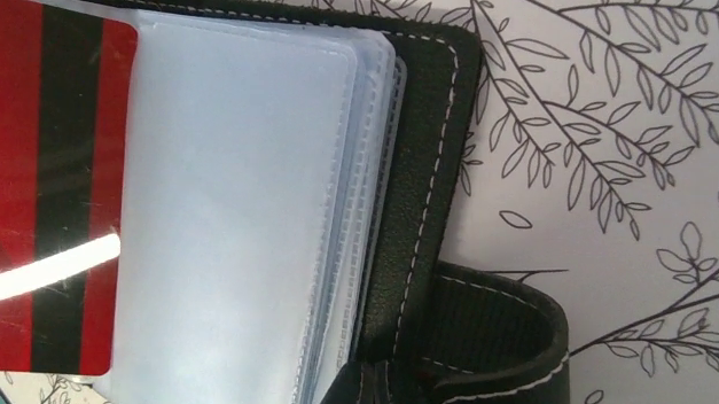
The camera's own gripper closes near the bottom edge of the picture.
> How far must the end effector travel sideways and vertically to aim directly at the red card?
74 mm left, 56 mm up.
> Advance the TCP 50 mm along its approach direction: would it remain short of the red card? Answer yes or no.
No.
